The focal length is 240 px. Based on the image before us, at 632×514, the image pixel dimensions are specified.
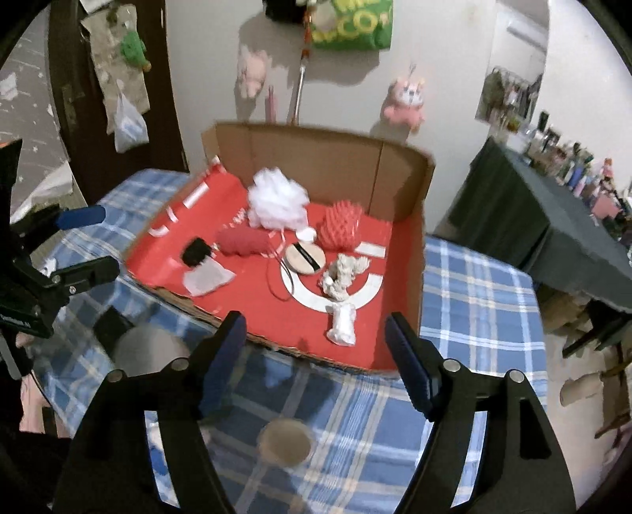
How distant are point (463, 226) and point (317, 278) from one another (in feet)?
3.387

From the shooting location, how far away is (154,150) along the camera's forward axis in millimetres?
1214

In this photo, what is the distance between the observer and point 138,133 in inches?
35.92

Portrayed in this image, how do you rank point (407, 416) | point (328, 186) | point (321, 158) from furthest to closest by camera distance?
point (328, 186) > point (321, 158) > point (407, 416)

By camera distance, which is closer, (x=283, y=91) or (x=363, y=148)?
(x=363, y=148)

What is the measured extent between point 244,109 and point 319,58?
1.703ft

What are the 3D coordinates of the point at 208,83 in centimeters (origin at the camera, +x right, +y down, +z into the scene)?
(-61.4, -98.4, 107.5)

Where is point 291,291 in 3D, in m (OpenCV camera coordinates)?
(-0.027, 0.049, 0.298)

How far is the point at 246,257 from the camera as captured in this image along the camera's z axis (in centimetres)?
33.0

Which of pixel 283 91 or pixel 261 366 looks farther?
pixel 283 91

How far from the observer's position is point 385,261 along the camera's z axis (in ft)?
1.111

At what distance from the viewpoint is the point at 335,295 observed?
0.275 m

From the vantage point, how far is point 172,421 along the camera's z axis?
4.7cm

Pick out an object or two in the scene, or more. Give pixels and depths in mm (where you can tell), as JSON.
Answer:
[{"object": "red knobbly sponge", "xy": [341, 225], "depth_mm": 319}, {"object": "blue plaid cloth", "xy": [474, 277], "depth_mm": 323}, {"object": "fluffy white mesh puff", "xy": [279, 204]}, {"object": "red pouch", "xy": [243, 241], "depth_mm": 319}, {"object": "small black ball", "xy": [194, 251], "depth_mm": 299}, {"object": "knotted white rope ring", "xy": [343, 277]}]

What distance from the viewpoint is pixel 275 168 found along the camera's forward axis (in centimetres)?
39.1

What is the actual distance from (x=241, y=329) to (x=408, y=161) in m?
0.310

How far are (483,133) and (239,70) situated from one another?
4.051ft

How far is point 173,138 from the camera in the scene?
53.00 inches
